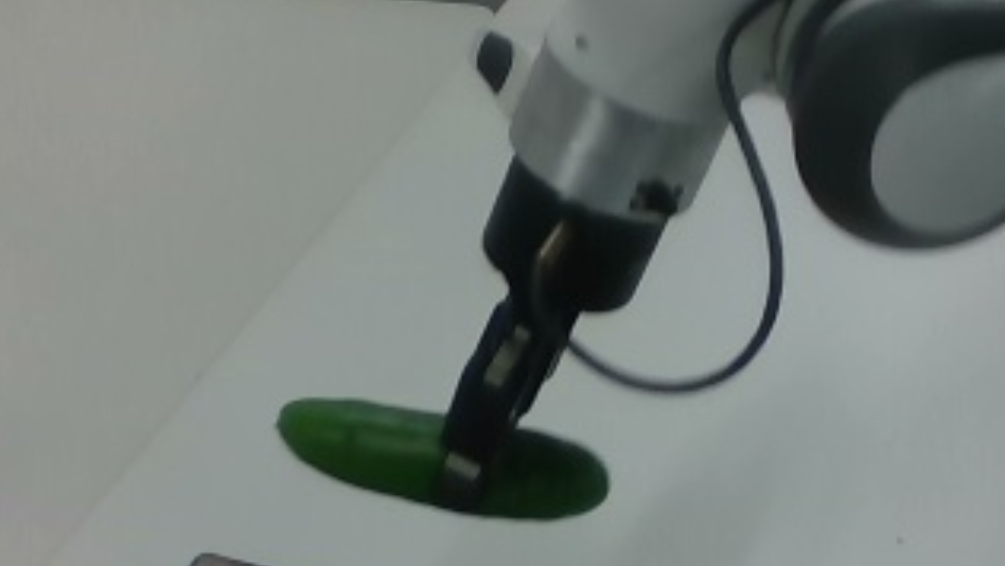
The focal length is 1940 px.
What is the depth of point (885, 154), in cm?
70.9
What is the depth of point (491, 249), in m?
0.857
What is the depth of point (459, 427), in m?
0.883
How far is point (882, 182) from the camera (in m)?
0.716
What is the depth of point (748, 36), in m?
0.777
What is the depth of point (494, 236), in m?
0.855
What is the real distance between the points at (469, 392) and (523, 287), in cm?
5.2
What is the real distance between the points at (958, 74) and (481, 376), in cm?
24.6
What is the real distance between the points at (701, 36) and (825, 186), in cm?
8.3
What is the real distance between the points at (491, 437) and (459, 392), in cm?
2.7
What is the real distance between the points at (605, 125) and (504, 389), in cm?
12.4
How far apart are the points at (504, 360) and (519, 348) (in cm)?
1.1
